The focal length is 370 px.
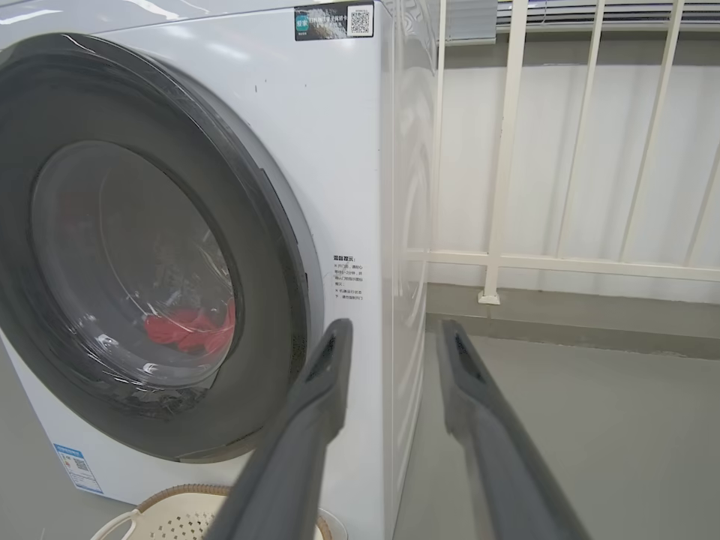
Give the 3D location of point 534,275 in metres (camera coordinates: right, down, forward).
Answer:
(0.670, 0.020, 1.373)

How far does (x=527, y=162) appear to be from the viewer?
126.0 cm

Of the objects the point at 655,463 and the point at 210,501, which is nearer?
the point at 210,501

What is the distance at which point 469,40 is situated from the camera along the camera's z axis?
3.762ft

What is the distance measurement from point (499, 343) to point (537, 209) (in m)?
0.502

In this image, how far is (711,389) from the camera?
88.4 centimetres

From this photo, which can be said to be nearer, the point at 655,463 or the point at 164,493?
the point at 164,493

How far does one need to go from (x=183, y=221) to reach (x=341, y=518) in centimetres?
46.6

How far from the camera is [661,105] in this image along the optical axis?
98.7 centimetres

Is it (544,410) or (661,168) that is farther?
(661,168)

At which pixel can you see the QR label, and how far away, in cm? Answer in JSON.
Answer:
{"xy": [333, 20], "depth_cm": 30.8}

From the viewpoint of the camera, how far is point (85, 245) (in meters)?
0.542

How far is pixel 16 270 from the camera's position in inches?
19.33

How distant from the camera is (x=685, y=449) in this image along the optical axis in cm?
71.1

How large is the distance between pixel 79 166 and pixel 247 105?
0.864 ft

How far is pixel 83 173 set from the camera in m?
0.480

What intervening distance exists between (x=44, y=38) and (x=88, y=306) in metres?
0.349

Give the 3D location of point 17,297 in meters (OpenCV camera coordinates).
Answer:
(-0.451, 0.036, 0.495)
